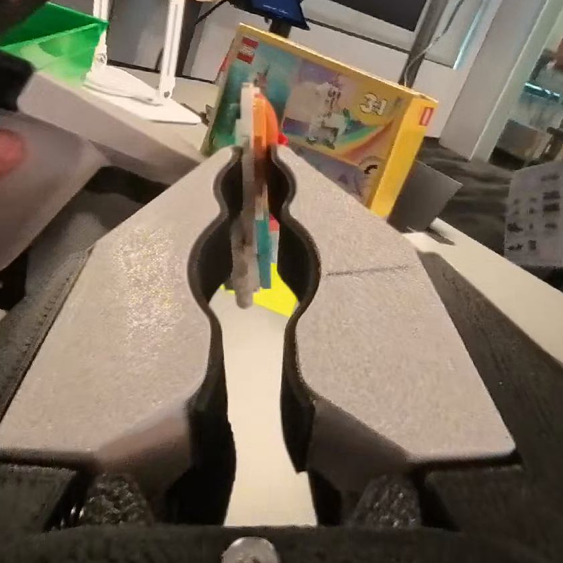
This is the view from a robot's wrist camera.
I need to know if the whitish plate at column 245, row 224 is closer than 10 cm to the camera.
Nope.
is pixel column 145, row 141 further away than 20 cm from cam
Nope.
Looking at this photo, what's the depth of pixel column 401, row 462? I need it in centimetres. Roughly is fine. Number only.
7
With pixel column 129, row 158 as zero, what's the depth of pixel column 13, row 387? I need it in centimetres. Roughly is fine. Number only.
-7
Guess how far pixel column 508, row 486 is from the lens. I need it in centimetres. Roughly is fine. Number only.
7
